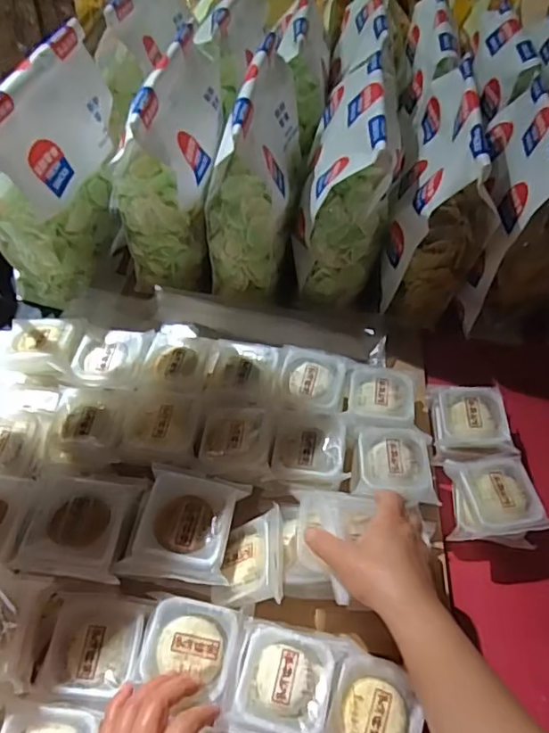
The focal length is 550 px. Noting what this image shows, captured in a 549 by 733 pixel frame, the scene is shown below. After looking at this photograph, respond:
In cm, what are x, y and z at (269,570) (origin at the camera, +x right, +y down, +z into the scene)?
(-0.5, 19.3, 51.9)

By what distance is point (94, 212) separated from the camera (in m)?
0.755

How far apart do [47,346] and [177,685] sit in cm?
42.1

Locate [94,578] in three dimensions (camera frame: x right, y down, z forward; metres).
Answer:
(-0.173, 0.204, 0.527)

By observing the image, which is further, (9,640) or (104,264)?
(104,264)

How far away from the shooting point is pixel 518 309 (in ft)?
2.651

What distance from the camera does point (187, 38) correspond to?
0.700 m

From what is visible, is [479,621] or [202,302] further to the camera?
[202,302]

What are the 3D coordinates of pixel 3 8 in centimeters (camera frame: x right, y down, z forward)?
(-50.1, -66.1, 101.2)

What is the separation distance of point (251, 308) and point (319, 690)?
1.650 ft

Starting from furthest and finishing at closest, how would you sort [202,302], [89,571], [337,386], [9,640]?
1. [202,302]
2. [337,386]
3. [89,571]
4. [9,640]

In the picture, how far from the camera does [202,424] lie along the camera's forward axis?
0.633 meters

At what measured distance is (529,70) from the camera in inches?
29.72

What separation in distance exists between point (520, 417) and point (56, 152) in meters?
0.701

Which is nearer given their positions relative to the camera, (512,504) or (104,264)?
(512,504)

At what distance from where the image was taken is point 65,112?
2.265ft

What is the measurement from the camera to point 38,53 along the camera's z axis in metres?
0.655

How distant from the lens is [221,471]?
0.613 metres

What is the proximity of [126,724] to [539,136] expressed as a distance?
30.42 inches

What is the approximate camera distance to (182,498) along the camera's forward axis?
569 mm

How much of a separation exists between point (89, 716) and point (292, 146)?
71.4 centimetres

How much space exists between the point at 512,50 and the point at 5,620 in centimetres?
94.5

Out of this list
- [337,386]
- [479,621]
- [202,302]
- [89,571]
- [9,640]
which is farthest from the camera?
[202,302]
